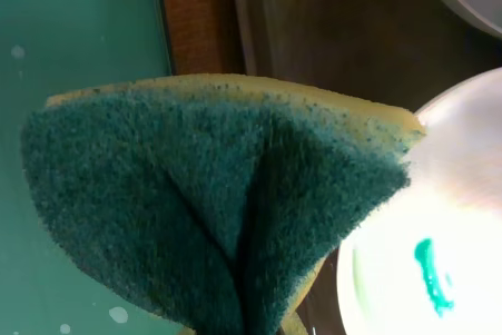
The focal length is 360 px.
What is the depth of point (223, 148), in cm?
6.5
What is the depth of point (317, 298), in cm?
19.6
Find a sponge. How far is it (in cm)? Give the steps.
Location: (206, 177)
Edge pixels: (65, 95), (316, 262)
Apparent size = √((316 − 65)² + (262 − 95)²) = 301 px
Actual size ≈ 5.5 cm
Distance from the camera = focal length × actual size / apparent size = 360 × 5.5 / 301 = 6.6 cm
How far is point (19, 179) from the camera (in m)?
0.18
